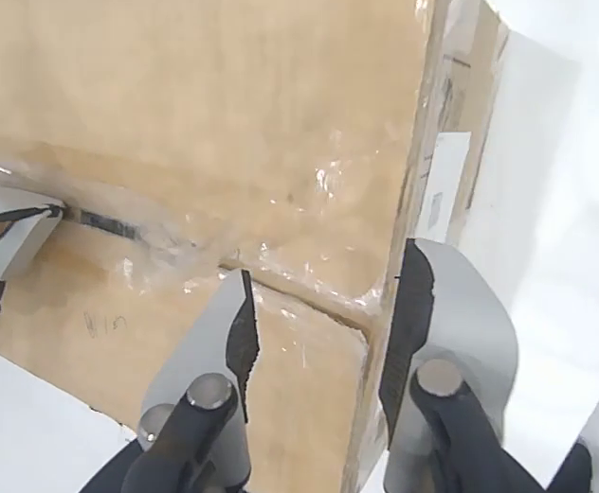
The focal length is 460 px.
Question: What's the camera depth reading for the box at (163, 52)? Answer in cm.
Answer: 18

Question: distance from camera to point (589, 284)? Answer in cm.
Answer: 26

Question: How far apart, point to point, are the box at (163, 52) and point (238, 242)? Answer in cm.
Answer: 8

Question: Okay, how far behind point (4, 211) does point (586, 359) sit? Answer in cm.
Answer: 4

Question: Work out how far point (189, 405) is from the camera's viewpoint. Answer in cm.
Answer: 9

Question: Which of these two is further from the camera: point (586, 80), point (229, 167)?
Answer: point (586, 80)

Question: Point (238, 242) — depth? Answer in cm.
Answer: 19

